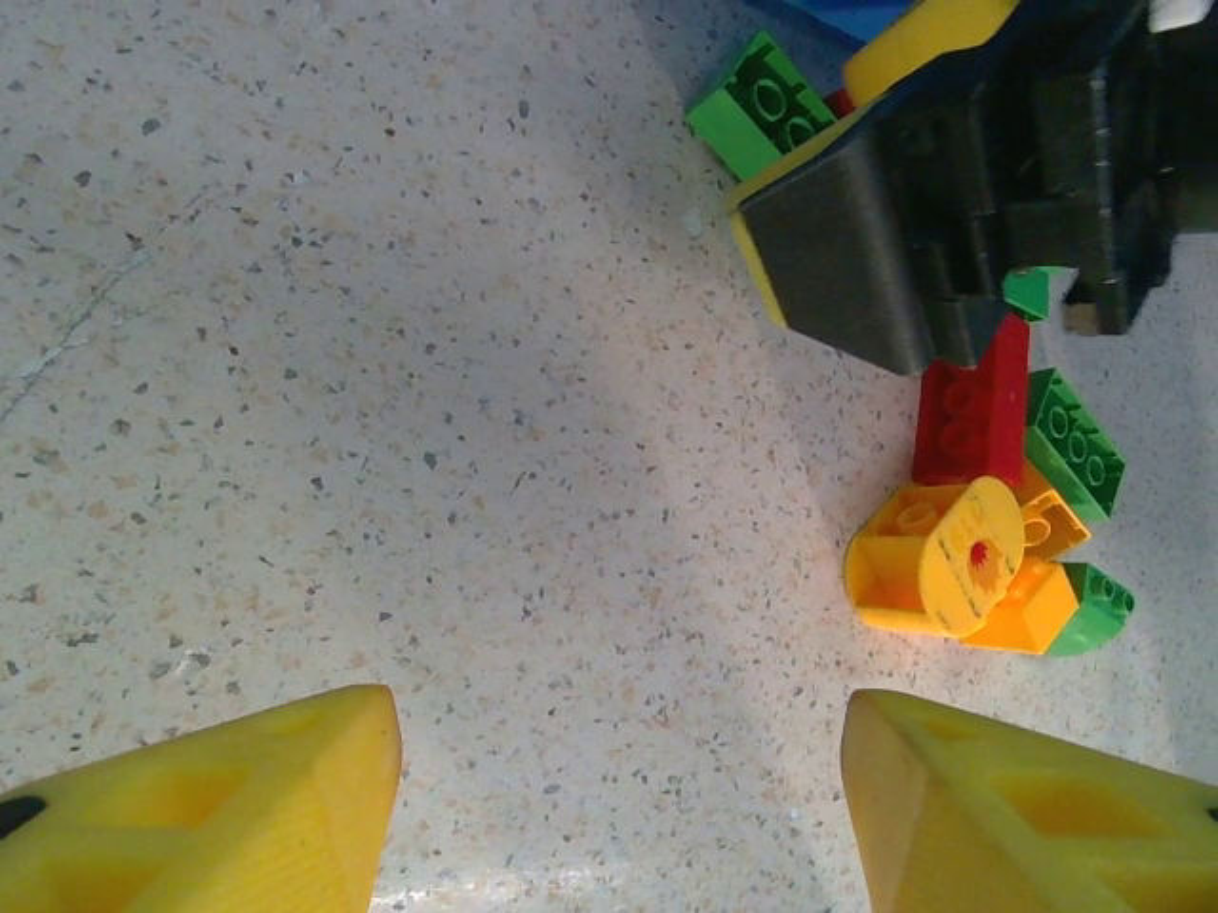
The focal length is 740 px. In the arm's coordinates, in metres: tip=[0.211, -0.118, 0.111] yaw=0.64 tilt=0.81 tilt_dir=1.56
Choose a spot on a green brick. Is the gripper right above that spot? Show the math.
Green brick: at (764, 109)
Spot straight below the gripper: (395, 644)
Error right in the picture ≈ 0.106 m
Error up in the picture ≈ 0.166 m
Picture right, in the arm's axes = (cos(yaw), sin(yaw)) = (cos(0.64), sin(0.64)) = (0.802, 0.597)
Picture up, in the arm's axes = (-sin(yaw), cos(yaw)) = (-0.597, 0.802)
Move = error right × picture right + error up × picture up = 0.106 × (0.802, 0.597) + 0.166 × (-0.597, 0.802) = (-0.014, 0.196) m
New position = tip + move = (0.211, -0.118) + (-0.014, 0.196) = (0.197, 0.078) m
Length of the move = √((-0.014)² + 0.196²) = 0.196 m
Lined up (within 0.02 m)? 0.196 ≥ 0.02, so no
